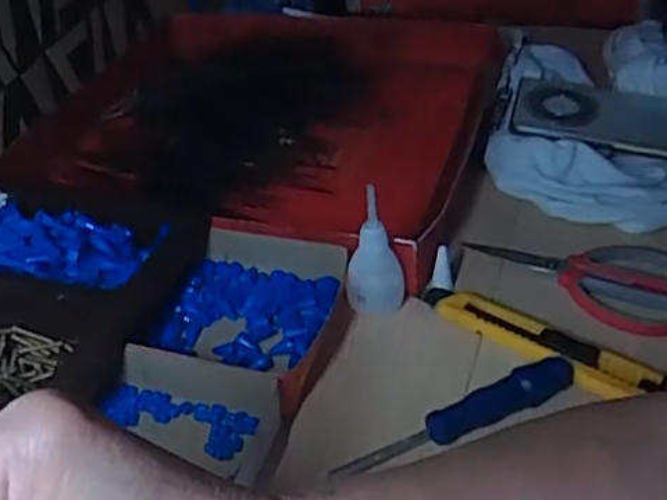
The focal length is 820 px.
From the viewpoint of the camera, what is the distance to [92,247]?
1.786 feet

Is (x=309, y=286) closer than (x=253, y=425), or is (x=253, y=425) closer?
(x=253, y=425)

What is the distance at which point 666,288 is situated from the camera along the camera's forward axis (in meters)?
0.528

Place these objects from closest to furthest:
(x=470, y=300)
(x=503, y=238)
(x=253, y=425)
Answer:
(x=253, y=425) → (x=470, y=300) → (x=503, y=238)

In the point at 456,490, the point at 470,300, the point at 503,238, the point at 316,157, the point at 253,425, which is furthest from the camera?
the point at 316,157

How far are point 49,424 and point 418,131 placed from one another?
1.607 ft

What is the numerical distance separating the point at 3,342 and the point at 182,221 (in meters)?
0.138

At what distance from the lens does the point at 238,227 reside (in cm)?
54.0

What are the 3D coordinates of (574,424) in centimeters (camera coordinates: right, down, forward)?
(9.8, 7.1, 33.9)

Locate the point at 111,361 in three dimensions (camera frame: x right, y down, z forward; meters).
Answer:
(-0.133, 0.067, 0.493)

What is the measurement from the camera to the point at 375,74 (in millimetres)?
776

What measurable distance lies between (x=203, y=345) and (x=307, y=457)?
10.3cm

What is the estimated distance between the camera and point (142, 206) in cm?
58.2

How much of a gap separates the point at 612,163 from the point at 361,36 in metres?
0.324

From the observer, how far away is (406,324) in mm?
520

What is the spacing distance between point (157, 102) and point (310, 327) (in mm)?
321

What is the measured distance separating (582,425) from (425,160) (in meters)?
0.340

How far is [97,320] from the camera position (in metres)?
0.482

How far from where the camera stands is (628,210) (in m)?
0.584

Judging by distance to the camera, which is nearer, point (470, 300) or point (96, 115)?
point (470, 300)

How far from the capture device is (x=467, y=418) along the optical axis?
448 millimetres

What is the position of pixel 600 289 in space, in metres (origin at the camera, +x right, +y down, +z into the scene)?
(0.171, 0.025, 0.530)

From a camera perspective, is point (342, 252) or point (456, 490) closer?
point (456, 490)
